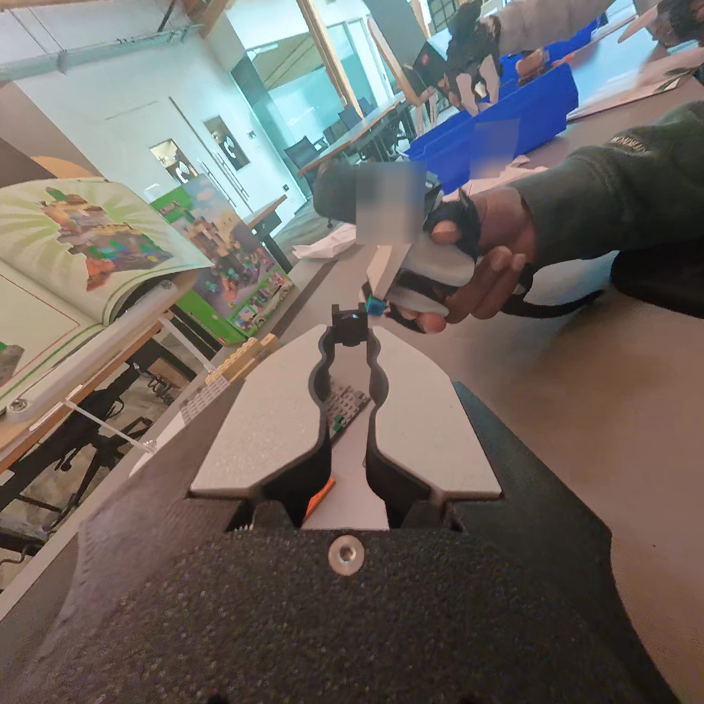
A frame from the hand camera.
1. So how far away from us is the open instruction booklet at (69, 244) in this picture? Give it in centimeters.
32.5cm
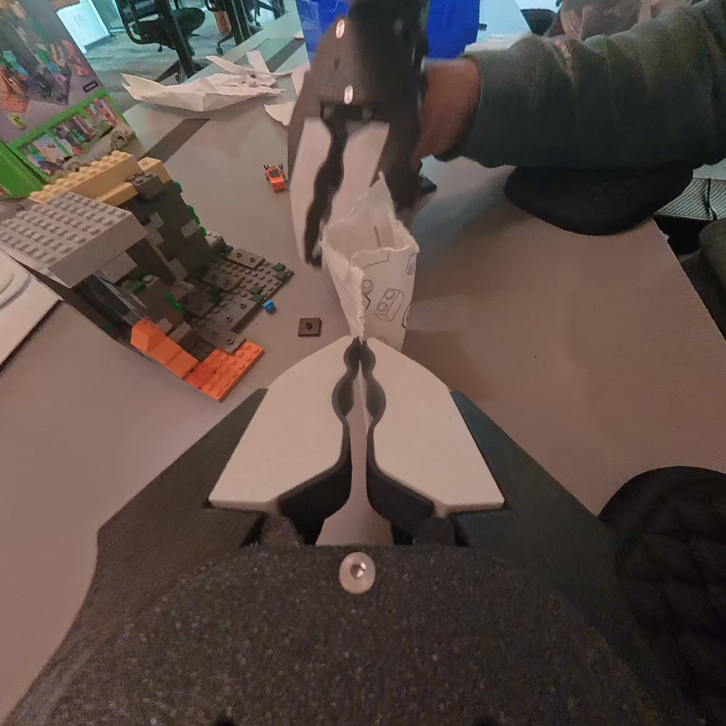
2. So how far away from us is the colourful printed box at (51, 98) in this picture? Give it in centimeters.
37.2cm
